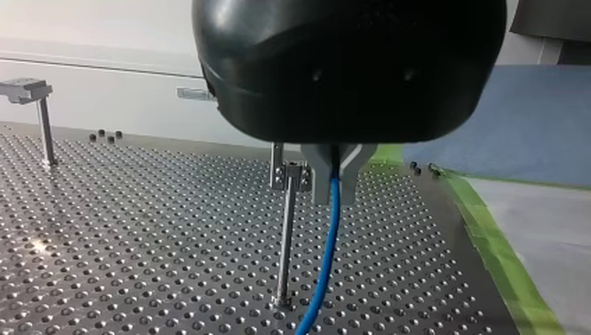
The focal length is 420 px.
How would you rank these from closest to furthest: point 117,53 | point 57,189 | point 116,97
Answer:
point 57,189 → point 116,97 → point 117,53

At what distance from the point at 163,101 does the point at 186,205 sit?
0.751 m

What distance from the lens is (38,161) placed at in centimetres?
58.7

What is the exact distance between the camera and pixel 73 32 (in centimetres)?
135.7

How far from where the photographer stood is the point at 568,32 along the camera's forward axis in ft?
3.529

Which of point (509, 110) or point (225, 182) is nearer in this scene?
point (225, 182)

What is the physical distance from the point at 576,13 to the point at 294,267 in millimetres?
1076

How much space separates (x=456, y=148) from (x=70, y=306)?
29.56 inches

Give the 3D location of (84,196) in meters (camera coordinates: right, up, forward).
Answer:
(-0.255, -0.018, 0.502)

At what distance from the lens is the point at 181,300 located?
347 millimetres

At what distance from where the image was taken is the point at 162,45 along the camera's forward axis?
4.449 ft

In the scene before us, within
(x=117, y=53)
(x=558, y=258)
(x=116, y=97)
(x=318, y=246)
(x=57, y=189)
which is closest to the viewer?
(x=318, y=246)

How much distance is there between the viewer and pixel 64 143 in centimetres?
66.2

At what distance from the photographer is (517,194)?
648 mm

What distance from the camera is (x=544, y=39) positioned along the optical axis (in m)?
1.239

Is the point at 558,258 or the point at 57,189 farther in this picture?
the point at 57,189

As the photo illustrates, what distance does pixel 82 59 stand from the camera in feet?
3.800

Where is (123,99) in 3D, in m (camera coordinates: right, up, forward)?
(-0.488, 0.223, 1.173)

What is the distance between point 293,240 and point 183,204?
0.147 meters

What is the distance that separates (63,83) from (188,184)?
82.9 centimetres

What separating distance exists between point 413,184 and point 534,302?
26.9 centimetres

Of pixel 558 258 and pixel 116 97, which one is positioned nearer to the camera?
pixel 558 258

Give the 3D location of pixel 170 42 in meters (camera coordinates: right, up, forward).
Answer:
(-0.412, 0.439, 1.352)
